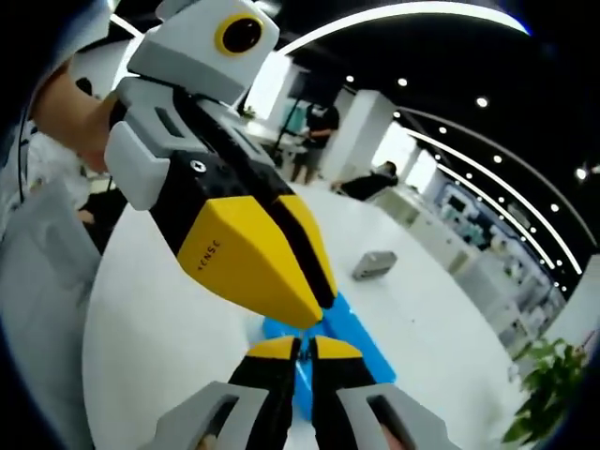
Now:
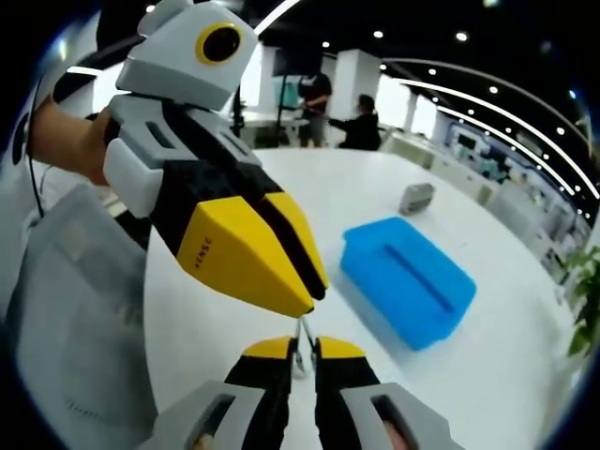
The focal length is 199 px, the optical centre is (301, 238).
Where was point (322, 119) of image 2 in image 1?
[321, 151]
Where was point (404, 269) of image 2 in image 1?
hidden
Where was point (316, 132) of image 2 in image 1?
[312, 162]
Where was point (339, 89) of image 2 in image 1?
[347, 127]
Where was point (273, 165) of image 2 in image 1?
hidden
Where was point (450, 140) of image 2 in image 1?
[441, 199]
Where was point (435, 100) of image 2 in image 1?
[437, 158]
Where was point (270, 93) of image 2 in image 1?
[279, 112]
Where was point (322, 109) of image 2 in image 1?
[323, 142]
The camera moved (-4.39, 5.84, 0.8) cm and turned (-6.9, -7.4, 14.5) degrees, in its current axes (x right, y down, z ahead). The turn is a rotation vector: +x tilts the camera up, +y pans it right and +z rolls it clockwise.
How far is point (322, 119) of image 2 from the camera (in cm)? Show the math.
Same point in image 1: (321, 151)
Lens distortion: too large to triangulate
Depth by eye ≈ 211.1 cm
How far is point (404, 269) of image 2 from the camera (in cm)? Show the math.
Same point in image 1: hidden, so can't triangulate
Depth by eye ≈ 26.7 cm
